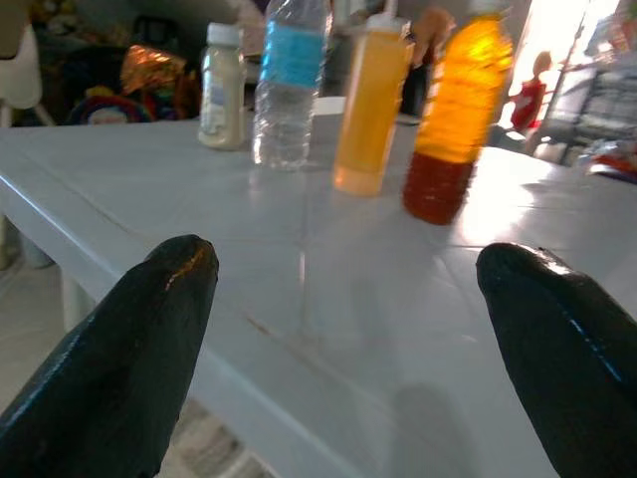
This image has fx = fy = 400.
- farther from camera: the spot at pixel x=502, y=340 than the spot at pixel x=50, y=202? Reply YES or NO.
- NO
- Find a blue label. Give the pixel, then the depth in centimeters.
- x=290, y=81, 40 cm
